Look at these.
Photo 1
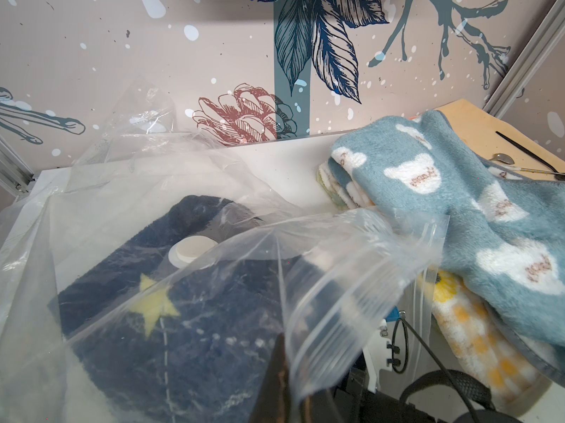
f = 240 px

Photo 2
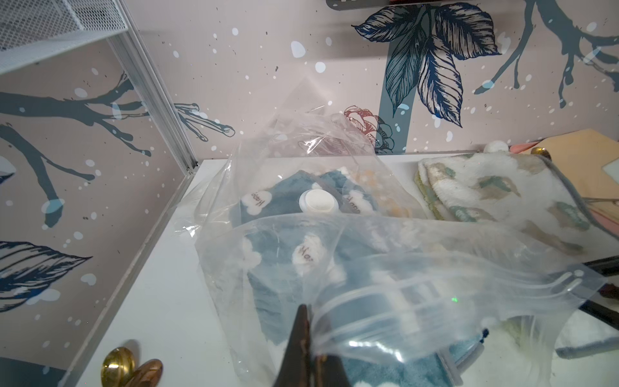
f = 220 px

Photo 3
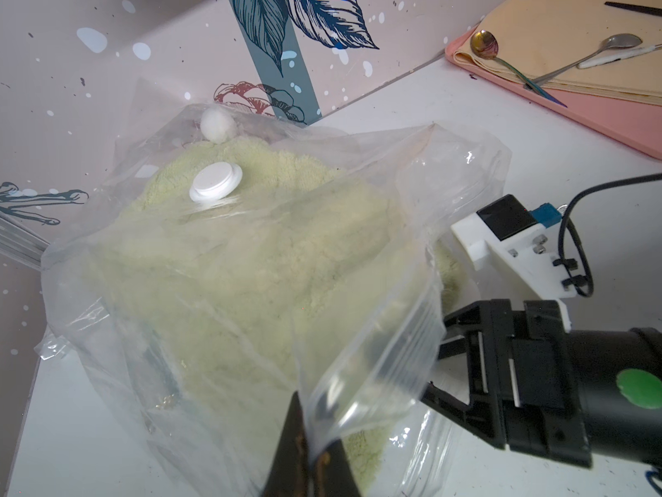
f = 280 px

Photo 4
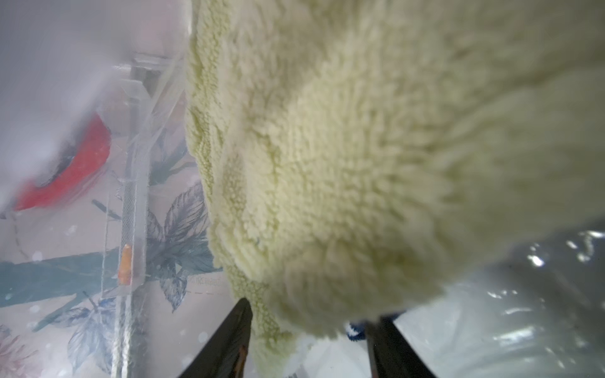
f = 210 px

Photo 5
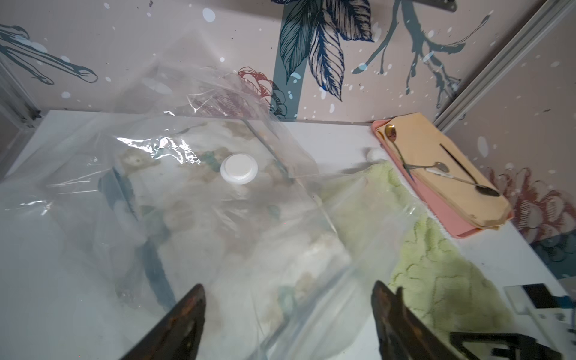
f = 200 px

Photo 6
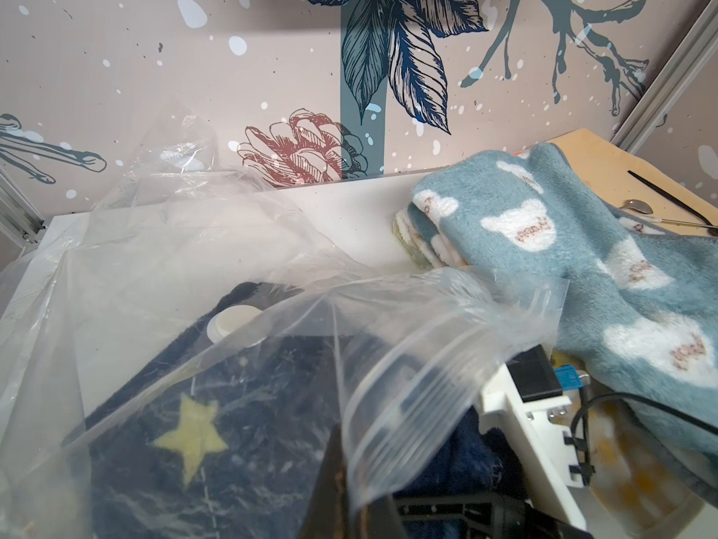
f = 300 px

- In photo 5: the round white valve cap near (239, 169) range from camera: 32.2 cm.
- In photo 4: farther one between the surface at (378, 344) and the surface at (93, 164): The surface at (93, 164).
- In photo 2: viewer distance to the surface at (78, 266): 36.8 cm.
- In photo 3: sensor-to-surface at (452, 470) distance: 25.2 cm.
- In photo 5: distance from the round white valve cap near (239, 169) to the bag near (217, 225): 9.3 cm.
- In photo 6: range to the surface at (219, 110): 46.8 cm.
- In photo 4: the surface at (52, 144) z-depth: 51.7 cm.
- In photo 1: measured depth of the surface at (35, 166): 51.6 cm.
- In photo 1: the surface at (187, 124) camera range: 53.4 cm.
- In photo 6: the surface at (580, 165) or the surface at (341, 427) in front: The surface at (341, 427).
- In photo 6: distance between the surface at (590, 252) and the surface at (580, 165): 42.7 cm.
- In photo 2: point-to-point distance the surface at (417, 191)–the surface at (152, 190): 63.0 cm.
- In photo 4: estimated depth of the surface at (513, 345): 9.7 cm.
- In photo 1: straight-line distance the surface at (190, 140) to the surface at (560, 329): 61.0 cm.
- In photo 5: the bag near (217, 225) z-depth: 26.4 cm.
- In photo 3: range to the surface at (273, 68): 48.8 cm.
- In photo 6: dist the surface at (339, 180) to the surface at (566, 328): 45.7 cm.
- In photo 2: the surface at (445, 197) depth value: 40.9 cm.
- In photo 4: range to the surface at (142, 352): 51.8 cm.
